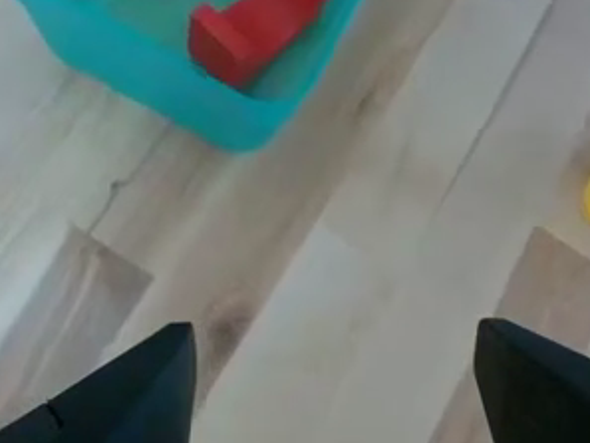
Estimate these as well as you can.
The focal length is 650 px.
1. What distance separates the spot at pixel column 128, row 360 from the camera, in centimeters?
8.8 cm.
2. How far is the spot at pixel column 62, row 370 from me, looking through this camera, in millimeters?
246 mm.
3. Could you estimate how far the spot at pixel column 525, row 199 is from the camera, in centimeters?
30.5 cm.
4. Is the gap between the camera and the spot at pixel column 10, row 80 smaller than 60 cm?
Yep.
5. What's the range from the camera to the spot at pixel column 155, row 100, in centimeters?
26.7 cm.
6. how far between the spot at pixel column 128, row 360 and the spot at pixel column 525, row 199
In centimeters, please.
25.6 cm.
